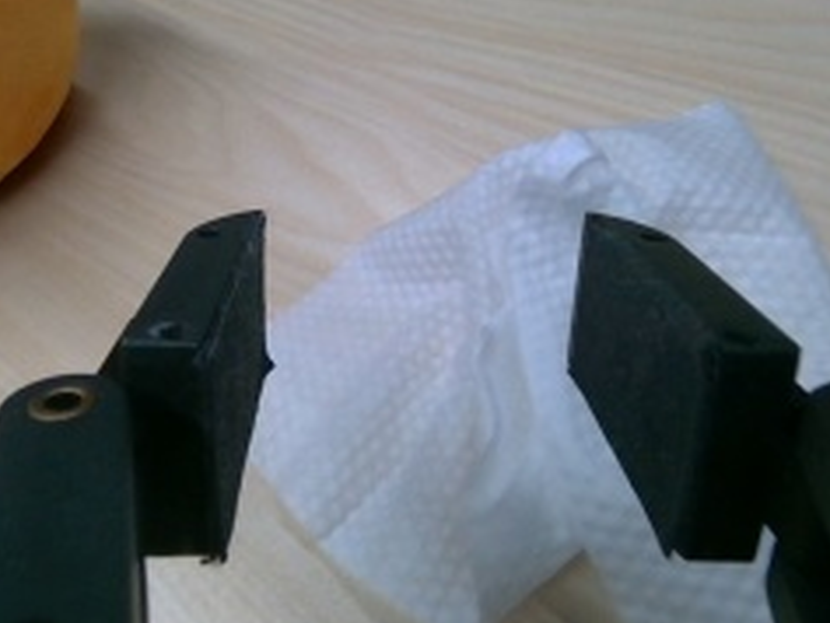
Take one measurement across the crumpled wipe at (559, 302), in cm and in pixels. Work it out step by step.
Actual size ≈ 7.9 cm
Opposite edges: (556, 567), (562, 133)
Apparent size = √((562 − 556)² + (567 − 133)²) = 434 px
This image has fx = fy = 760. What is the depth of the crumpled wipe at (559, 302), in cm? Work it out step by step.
Distance from the camera = focal length × actual size ÷ apparent size = 760 × 7.9 ÷ 434 = 13.8 cm
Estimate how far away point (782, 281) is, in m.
0.149
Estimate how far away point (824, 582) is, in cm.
6.2
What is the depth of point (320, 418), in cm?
16.7
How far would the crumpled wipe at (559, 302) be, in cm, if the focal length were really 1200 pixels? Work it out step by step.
Distance from the camera = focal length × actual size ÷ apparent size = 1200 × 7.9 ÷ 434 = 21.8 cm
